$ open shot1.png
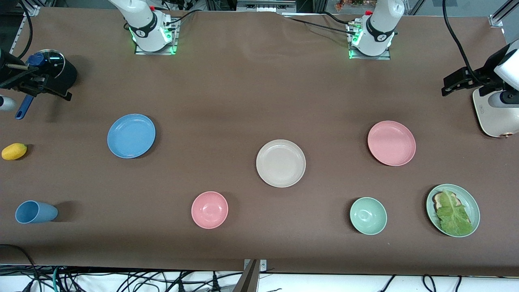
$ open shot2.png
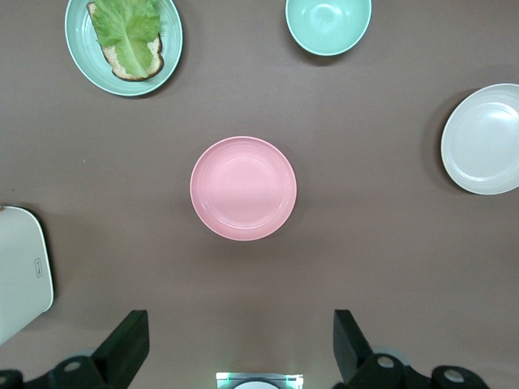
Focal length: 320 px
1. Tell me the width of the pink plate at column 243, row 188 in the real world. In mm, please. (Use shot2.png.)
199
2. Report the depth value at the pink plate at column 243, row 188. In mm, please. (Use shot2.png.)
609
